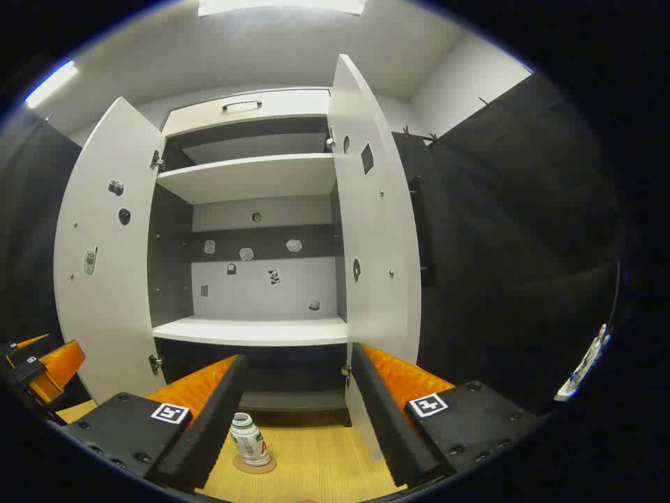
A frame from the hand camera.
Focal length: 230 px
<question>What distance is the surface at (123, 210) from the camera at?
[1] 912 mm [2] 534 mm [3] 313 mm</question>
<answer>3</answer>
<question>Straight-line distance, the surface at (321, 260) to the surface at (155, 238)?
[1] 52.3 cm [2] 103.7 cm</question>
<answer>1</answer>
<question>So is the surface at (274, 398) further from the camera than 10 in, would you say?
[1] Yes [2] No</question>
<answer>1</answer>
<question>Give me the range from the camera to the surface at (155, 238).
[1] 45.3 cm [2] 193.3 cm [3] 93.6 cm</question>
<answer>1</answer>
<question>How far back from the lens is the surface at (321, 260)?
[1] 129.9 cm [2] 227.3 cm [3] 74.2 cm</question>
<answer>3</answer>
